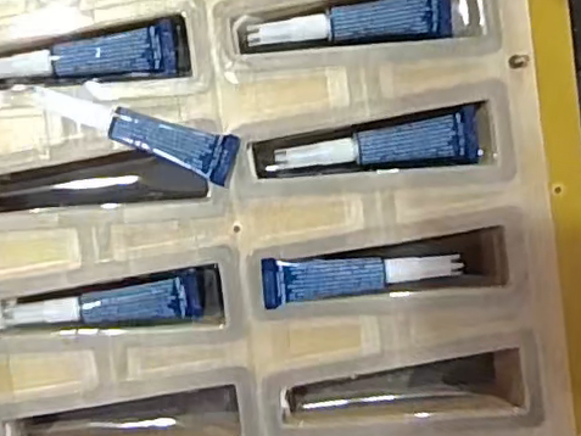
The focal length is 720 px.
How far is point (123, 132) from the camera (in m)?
0.270
